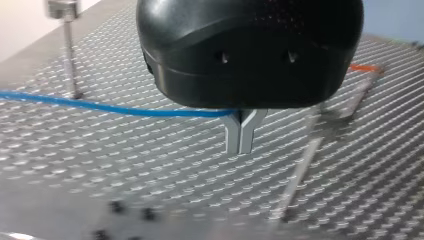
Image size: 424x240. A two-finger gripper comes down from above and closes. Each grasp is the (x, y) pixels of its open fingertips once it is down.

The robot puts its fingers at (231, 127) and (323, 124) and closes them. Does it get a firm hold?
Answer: No

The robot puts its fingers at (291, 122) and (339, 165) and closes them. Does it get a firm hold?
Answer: Yes

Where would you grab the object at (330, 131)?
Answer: [[280, 142], [370, 137]]

